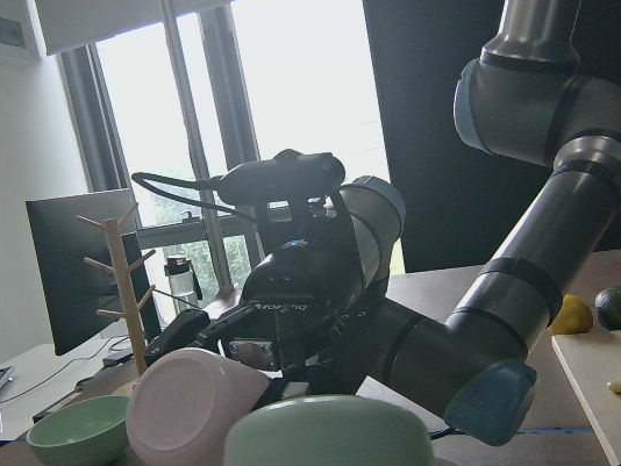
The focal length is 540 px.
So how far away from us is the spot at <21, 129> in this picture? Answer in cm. ~270 centimeters.
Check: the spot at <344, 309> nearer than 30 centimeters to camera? No.
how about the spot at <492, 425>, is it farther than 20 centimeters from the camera Yes.
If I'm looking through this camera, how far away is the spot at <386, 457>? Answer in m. ~0.12 meters.
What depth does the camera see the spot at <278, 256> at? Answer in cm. ~39 centimeters.
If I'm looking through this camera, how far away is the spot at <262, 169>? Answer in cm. ~40 centimeters.
